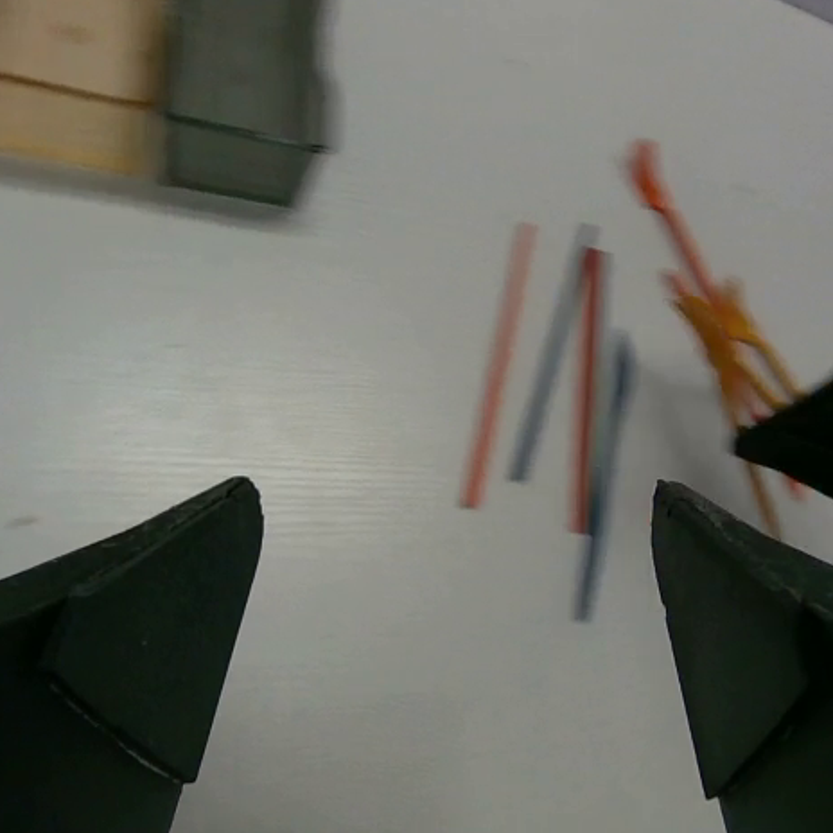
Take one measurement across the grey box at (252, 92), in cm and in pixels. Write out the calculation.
Actual size ~ 8.2 cm
Endpoints: (167, 90), (323, 95)
Size in pixels = sqrt((323 - 167)**2 + (95 - 90)**2) = 156 px
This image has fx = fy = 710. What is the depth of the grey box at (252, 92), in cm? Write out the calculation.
Distance = focal length * actual size / size in pixels = 710 * 8.2 / 156 = 37.3 cm
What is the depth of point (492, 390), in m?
0.41
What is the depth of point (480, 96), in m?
0.46
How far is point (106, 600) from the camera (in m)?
0.09
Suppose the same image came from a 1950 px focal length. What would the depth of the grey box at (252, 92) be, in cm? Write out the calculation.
Distance = focal length * actual size / size in pixels = 1950 * 8.2 / 156 = 102.5 cm
